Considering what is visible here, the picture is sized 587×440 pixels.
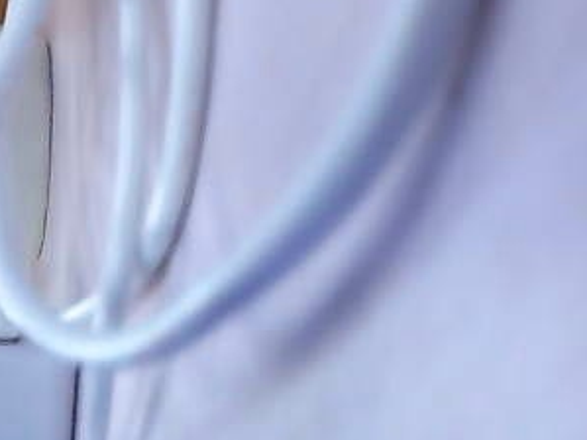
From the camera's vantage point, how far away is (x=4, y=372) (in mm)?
178

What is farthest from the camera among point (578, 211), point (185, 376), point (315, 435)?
point (185, 376)

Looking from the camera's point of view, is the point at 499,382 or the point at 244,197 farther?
the point at 244,197

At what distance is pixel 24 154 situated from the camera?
10.52 inches

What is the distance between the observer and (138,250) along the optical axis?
107mm

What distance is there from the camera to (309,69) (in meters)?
0.068

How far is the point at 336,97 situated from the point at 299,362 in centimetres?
2.0

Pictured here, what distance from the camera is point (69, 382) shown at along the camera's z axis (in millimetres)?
182

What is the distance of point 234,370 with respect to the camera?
8.4 centimetres

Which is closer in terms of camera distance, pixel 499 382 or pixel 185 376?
pixel 499 382

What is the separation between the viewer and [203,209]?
0.307 feet

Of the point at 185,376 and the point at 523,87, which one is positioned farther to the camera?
the point at 185,376

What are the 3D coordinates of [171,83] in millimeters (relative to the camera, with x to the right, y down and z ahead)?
(-13, -15, 97)

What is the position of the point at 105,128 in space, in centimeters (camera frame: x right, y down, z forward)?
(-3.6, -1.7, 16.6)

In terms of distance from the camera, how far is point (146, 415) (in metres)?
0.119

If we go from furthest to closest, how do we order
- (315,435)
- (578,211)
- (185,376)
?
1. (185,376)
2. (315,435)
3. (578,211)

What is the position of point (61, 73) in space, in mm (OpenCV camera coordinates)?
(-67, -42, 254)

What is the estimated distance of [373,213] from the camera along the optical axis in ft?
0.185

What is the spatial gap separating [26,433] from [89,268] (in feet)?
0.123

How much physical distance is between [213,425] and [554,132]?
58 millimetres

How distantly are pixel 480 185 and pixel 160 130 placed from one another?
0.223ft

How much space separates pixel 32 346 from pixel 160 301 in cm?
8.5
